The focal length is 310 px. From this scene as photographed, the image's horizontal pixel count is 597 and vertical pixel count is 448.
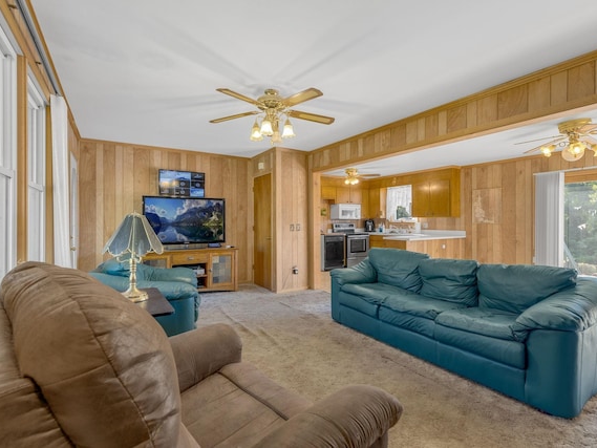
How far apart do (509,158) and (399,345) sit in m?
4.64

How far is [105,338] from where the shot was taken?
55 centimetres

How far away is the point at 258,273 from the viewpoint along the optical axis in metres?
5.85

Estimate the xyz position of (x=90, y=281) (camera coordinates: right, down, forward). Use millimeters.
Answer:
(-520, 144, 760)

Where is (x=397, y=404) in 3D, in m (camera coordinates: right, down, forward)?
(0.36, 0.65, 1.13)

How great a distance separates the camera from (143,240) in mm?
2215

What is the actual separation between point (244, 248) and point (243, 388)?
4697 millimetres

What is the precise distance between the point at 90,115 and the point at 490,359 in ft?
15.1

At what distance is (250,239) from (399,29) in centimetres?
461

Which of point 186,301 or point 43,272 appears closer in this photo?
point 43,272

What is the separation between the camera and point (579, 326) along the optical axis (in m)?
1.95

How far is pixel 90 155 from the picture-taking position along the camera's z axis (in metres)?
4.68

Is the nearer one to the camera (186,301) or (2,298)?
(2,298)

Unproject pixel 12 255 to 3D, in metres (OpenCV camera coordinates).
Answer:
(-1.69, 0.19, 1.78)

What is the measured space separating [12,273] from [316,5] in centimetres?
194

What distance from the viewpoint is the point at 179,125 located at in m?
3.94

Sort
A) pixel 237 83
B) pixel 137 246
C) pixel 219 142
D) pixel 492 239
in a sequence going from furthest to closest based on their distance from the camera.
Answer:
pixel 492 239, pixel 219 142, pixel 237 83, pixel 137 246

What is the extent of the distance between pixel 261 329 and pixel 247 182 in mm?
3322

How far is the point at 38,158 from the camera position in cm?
245

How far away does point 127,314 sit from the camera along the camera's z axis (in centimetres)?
63

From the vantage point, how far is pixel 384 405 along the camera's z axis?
1090 mm

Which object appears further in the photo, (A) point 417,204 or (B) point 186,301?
(A) point 417,204

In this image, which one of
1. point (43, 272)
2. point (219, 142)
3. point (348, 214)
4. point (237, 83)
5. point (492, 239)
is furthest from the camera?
point (348, 214)
